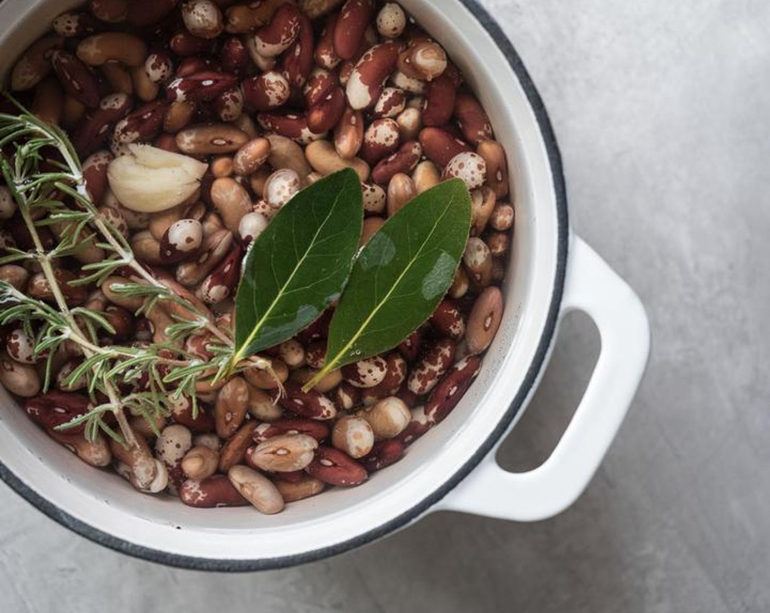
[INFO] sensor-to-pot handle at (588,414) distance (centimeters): 44.0
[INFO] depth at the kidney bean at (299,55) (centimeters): 48.2
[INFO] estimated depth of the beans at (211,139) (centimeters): 48.4
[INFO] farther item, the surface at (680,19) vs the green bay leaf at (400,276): surface at (680,19)
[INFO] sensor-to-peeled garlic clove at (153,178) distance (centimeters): 48.1
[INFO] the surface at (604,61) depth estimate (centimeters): 53.8
